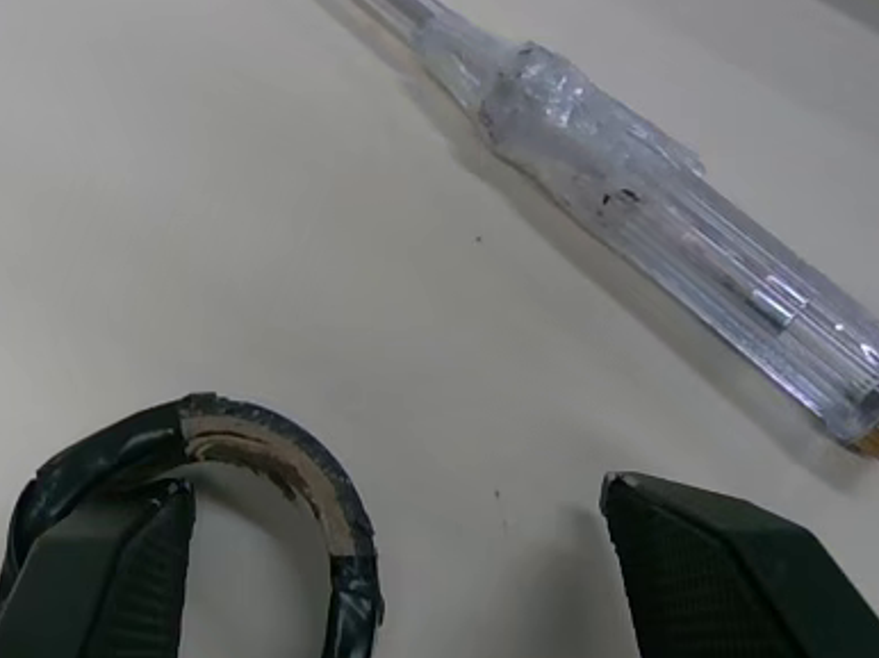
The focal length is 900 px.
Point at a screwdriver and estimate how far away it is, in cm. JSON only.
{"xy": [615, 171], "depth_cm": 11.4}
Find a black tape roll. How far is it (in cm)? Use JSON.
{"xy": [206, 426], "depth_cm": 10.4}
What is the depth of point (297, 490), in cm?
10.2
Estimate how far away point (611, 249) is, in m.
0.119
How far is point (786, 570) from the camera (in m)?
0.071
